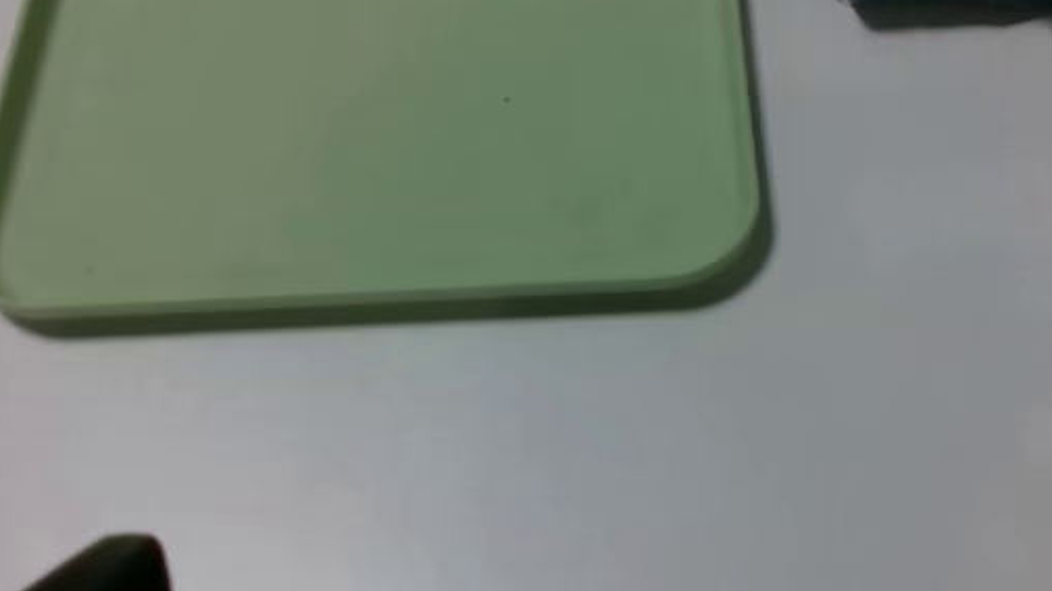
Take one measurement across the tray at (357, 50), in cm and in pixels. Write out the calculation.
Actual size ~ 27.5 cm
Edges: (13, 58), (744, 58)
Apparent size = 744 - 13 = 731 px
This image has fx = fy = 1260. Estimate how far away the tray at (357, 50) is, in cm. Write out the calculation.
Distance = focal length * actual size / apparent size = 1260 * 27.5 / 731 = 47.4 cm
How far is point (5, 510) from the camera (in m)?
0.389
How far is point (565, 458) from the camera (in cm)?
38.7
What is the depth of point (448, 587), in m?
0.364
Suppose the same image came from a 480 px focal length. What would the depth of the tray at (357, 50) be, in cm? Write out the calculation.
Distance = focal length * actual size / apparent size = 480 * 27.5 / 731 = 18.1 cm
